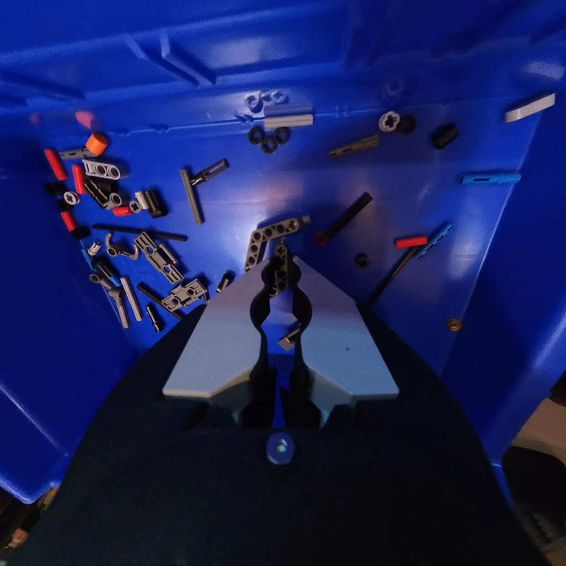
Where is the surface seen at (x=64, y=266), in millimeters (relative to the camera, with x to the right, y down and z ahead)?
(-147, -11, 159)

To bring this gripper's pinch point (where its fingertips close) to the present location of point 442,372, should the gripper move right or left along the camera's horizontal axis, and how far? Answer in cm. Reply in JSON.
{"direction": "right", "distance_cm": 11.9}

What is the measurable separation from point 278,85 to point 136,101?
5.0cm

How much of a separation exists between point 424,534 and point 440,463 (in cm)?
1.6

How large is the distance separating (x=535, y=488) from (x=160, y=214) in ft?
1.168

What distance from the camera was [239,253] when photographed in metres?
0.156

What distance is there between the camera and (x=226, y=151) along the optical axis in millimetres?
127

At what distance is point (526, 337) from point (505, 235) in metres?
0.051

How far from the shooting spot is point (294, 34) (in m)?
0.050

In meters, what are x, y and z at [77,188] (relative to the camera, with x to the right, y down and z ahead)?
(-0.125, -0.057, 0.144)

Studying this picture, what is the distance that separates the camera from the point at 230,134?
12.3cm

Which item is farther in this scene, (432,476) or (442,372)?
(442,372)

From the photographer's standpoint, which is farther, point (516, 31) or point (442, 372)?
point (442, 372)

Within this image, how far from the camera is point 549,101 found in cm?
9.4

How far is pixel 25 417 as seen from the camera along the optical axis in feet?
0.473

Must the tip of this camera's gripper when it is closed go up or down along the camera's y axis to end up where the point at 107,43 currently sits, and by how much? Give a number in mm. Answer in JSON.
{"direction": "up", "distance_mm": 34}

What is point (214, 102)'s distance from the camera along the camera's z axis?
0.292ft

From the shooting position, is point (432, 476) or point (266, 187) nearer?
point (432, 476)

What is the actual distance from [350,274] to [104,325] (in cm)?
19.4

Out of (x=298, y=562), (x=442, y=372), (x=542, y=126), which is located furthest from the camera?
(x=442, y=372)

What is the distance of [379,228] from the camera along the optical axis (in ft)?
0.448

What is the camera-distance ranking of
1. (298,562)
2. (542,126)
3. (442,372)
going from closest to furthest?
(298,562)
(542,126)
(442,372)

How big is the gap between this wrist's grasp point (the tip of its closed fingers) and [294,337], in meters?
0.066

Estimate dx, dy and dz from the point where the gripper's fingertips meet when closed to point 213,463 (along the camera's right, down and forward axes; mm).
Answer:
(-14, 51, -105)

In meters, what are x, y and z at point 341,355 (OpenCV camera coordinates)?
(0.018, 0.023, 0.073)

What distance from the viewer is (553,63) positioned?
7.1 centimetres

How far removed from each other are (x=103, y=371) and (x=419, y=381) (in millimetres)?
227
